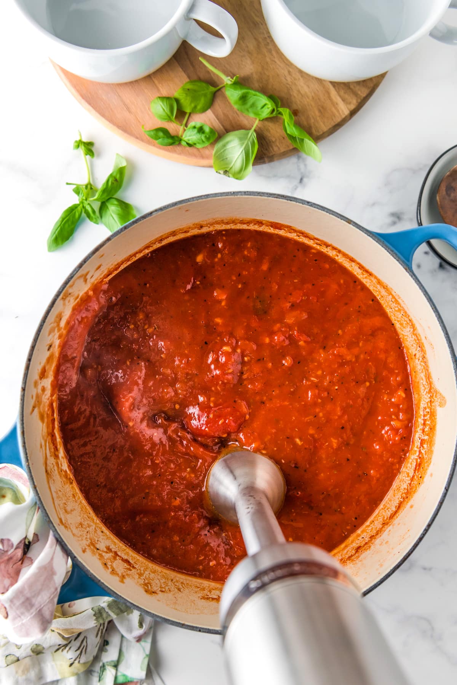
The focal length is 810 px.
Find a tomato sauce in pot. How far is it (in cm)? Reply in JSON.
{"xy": [232, 390], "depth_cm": 56.2}
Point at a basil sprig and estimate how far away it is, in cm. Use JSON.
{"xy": [232, 142], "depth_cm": 54.0}
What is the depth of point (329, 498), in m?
0.573
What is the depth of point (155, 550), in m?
0.574
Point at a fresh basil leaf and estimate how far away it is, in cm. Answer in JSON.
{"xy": [299, 136], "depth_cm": 53.5}
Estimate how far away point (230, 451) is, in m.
0.567
